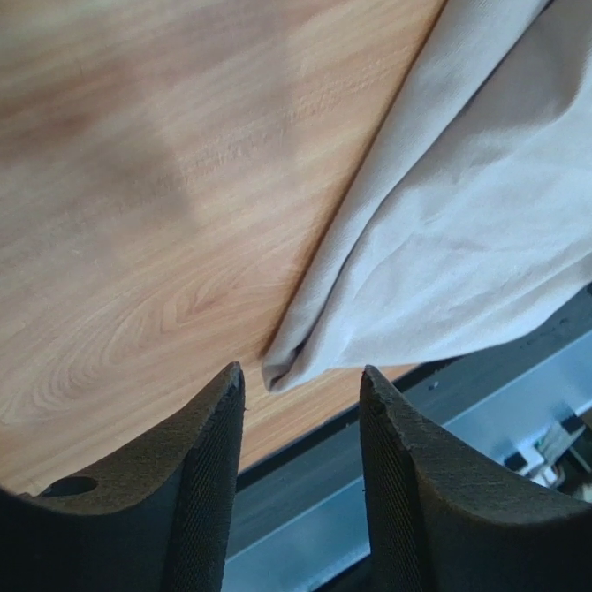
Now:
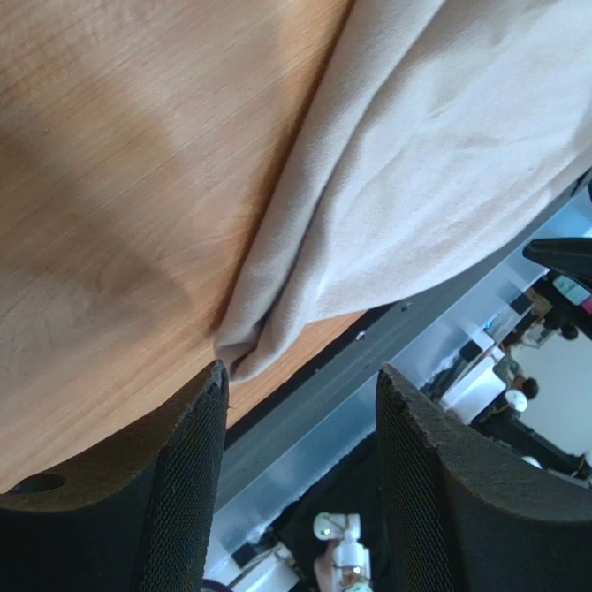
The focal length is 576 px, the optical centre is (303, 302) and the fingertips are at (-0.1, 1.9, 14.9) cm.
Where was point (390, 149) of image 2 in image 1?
[395, 241]
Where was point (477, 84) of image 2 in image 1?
[457, 206]
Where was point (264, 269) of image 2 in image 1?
[301, 309]
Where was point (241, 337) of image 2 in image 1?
[281, 360]
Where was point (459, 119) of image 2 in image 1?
[449, 228]
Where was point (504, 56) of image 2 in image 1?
[469, 191]
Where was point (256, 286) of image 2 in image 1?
[295, 321]
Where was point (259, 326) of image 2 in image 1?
[295, 352]
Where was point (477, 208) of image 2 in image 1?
[474, 298]
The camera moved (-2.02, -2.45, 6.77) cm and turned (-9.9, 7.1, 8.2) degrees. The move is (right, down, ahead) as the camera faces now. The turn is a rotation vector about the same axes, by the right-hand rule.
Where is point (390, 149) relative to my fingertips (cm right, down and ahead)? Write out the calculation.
Match in image 1: (395, 241)
Lens distortion: small
Without the rotation = (395, 241) rotated by (9.9, -7.1, -8.2) degrees = (308, 131)
Parallax in x = 308 − 390 = -82 px
Pixels from centre = 308 − 303 = 5 px
Depth = (focal length × move right − pixels from centre × move ahead) ÷ parallax = (576 × (-2.02) − 5 × 6.77) ÷ (-82) = (-1163.52 − 33.85) ÷ (-82) = -1197.37 ÷ (-82) = 14.6 cm
Right of the camera = (x − centre x) × depth ÷ focal length = (390 − 303) × 14.6 ÷ 576 = 2.2 cm
Down from the camera = (y − centre y) × depth ÷ focal length = (149 − 302) × 14.6 ÷ 576 = -3.9 cm
From the fingertips = (right, down, depth) − fingertips = (2.2, -3.9, 14.6) − (-0.1, 1.9, 14.9) = (2.3, -5.8, -0.3) cm
If I closed now, would that point be between the fingertips? no
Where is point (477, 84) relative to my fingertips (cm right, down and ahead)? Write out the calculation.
Match in image 1: (457, 206)
Lens distortion: small
Without the rotation = (457, 206) rotated by (9.9, -7.1, -8.2) degrees = (365, 87)
Parallax in x = 365 − 477 = -112 px
Pixels from centre = 365 − 303 = 62 px
Depth = (focal length × move right − pixels from centre × move ahead) ÷ parallax = (576 × (-2.02) − 62 × 6.77) ÷ (-112) = (-1163.52 − 419.74) ÷ (-112) = -1583.26 ÷ (-112) = 14.1 cm
Right of the camera = (x − centre x) × depth ÷ focal length = (477 − 303) × 14.1 ÷ 576 = 4.3 cm
Down from the camera = (y − centre y) × depth ÷ focal length = (84 − 302) × 14.1 ÷ 576 = -5.3 cm
From the fingertips = (right, down, depth) − fingertips = (4.3, -5.3, 14.1) − (-0.1, 1.9, 14.9) = (4.4, -7.2, -0.8) cm
If I closed now, would that point be between the fingertips? no
